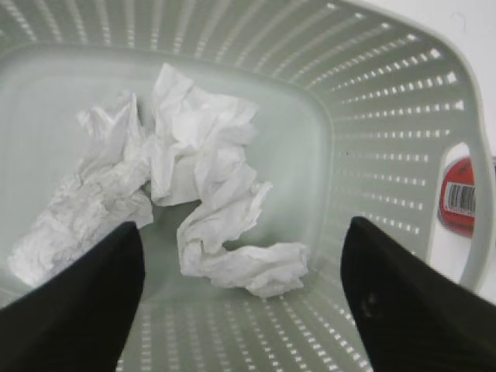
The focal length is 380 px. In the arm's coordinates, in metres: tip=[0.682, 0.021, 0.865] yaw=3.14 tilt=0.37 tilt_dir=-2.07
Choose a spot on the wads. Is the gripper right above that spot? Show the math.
Wads: pixel (208, 186)
Going straight down, the gripper lands at: (216, 206)
Gap right in the picture ≈ -0.004 m
Gap up in the picture ≈ 0.011 m
Picture right, in the arm's axes = (cos(yaw), sin(yaw)) = (cos(3.14), sin(3.14)) = (-1.000, 0.002)
Picture up, in the arm's axes = (-sin(yaw), cos(yaw)) = (-0.002, -1.000)
Move = gap right * picture right + gap up * picture up = -0.004 * (-1.000, 0.002) + 0.011 * (-0.002, -1.000) = (0.004, -0.011) m
Target = tip + move = (0.682, 0.021) + (0.004, -0.011) = (0.686, 0.010) m
Length of the move = sqrt(0.004^2 + (-0.011)^2) = 0.012 m
Lined up (within 0.02 m)? 0.012 < 0.02, so yes
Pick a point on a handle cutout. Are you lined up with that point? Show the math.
Handle cutout: pixel (460, 197)
Going straight down, the gripper lands at: (216, 206)
Gap right in the picture ≈ 0.147 m
Gap up in the picture ≈ -0.002 m
Picture right, in the arm's axes = (cos(yaw), sin(yaw)) = (cos(3.14), sin(3.14)) = (-1.000, 0.002)
Picture up, in the arm's axes = (-sin(yaw), cos(yaw)) = (-0.002, -1.000)
Move = gap right * picture right + gap up * picture up = 0.147 * (-1.000, 0.002) + (-0.002) * (-0.002, -1.000) = (-0.147, 0.002) m
Target = tip + move = (0.682, 0.021) + (-0.147, 0.002) = (0.535, 0.023) m
Length of the move = sqrt((-0.147)^2 + 0.002^2) = 0.147 m
Lined up (within 0.02 m)? 0.147 >= 0.02, so no
